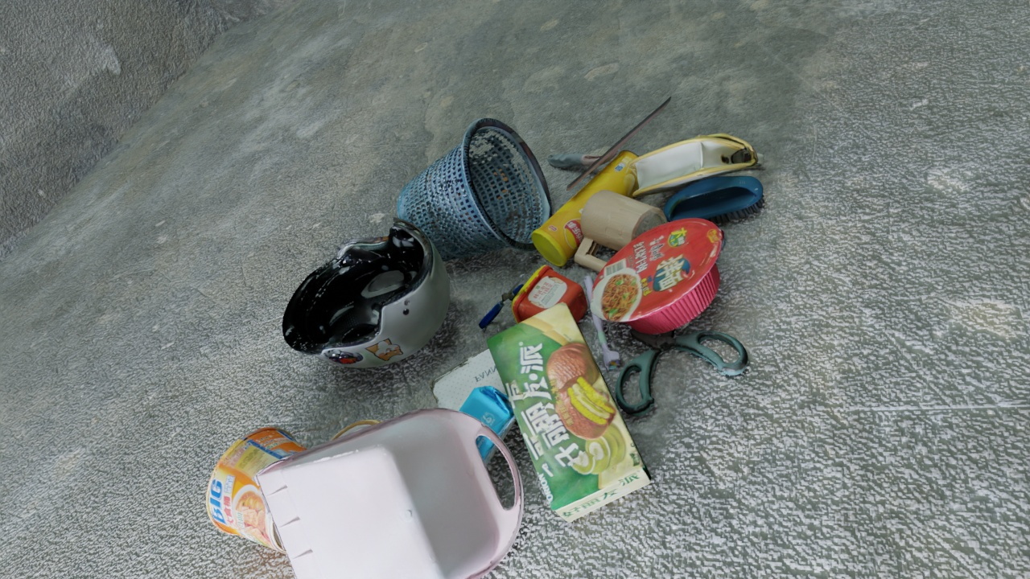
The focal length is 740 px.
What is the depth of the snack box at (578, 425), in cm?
88.0
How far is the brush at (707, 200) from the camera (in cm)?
106.7
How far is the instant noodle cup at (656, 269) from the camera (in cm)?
97.3
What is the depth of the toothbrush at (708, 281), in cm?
100.0
